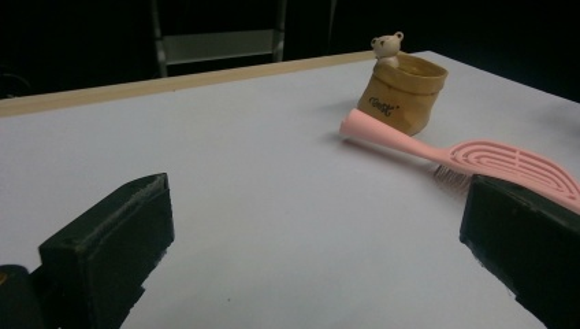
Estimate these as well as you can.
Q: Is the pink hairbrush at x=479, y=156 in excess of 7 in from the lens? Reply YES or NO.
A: YES
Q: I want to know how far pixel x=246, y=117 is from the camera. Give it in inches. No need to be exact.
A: Looking through the camera, pixel x=246, y=117 is about 14 in away.
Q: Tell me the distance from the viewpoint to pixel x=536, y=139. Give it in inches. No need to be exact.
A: The depth of pixel x=536, y=139 is 16 in.
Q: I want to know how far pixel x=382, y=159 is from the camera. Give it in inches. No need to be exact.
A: In camera coordinates, pixel x=382, y=159 has a depth of 12 in.
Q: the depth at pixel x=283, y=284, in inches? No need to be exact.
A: The camera is separated from pixel x=283, y=284 by 7 in.
